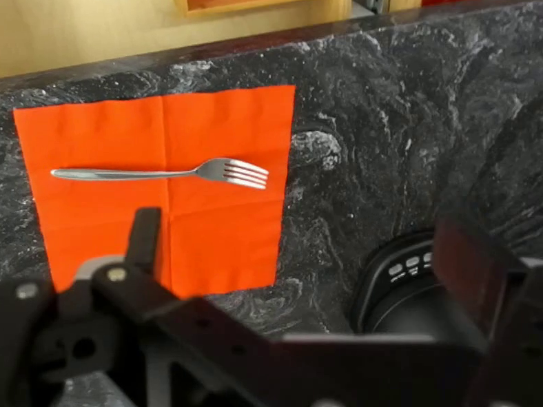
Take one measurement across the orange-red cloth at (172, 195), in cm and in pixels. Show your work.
True size ≈ 24.2 cm
Endpoints: (36, 208), (285, 186)
Apparent size = √((285 - 36)² + (208 - 186)²) = 250 px
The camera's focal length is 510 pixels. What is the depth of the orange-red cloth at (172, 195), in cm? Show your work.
Depth = focal length · true size / apparent size = 510 · 24.2 / 250 = 49.4 cm
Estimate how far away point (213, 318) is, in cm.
9.2
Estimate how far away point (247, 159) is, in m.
0.486
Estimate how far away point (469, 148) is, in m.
0.535
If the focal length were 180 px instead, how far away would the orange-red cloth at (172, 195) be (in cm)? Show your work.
Depth = focal length · true size / apparent size = 180 · 24.2 / 250 = 17.4 cm
